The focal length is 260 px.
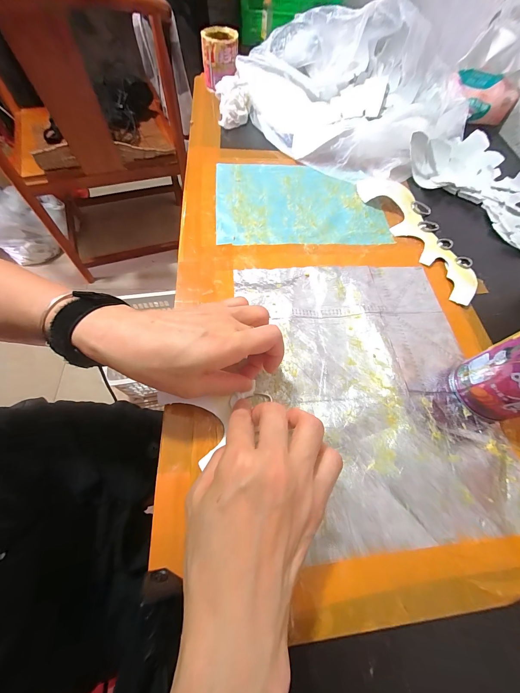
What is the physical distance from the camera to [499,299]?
1.070 ft

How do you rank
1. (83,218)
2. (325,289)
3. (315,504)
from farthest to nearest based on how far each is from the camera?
(83,218), (325,289), (315,504)

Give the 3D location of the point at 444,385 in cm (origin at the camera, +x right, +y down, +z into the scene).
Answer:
(18.7, 3.9, 26.9)

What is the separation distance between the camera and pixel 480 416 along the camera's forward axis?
0.840 feet

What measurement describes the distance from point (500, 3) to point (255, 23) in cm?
102.2

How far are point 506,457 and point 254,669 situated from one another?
25.9 cm

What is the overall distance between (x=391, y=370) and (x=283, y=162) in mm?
365

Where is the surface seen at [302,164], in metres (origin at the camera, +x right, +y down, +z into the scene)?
(0.068, -0.289, 0.418)

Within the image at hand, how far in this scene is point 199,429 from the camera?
0.24 m

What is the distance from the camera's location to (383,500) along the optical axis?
0.719 feet

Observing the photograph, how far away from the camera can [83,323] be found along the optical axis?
0.632 ft

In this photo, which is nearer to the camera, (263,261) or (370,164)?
(263,261)

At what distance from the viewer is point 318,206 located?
379 mm

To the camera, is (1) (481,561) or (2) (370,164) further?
(2) (370,164)

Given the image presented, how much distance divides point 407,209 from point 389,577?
0.43 m

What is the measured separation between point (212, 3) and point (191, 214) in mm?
1446

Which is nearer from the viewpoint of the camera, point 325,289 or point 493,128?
point 325,289

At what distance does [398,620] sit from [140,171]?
1.14 metres

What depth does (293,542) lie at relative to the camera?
0.15 m

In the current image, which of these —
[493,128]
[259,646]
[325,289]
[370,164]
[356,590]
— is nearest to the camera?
[259,646]

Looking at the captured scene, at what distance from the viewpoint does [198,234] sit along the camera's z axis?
34.3cm

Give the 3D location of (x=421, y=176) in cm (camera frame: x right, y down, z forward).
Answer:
(25.6, -27.1, 41.9)

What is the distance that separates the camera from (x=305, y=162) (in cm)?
41.8
